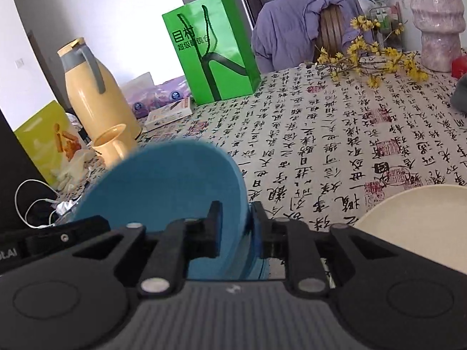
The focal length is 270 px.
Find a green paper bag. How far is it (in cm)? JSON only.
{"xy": [209, 38], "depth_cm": 60.0}
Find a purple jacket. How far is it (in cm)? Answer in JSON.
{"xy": [284, 34], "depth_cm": 112.9}
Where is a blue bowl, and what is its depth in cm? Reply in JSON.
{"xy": [167, 182], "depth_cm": 19.3}
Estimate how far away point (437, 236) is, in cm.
19.1
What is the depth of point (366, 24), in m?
0.445
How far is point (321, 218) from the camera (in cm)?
28.1
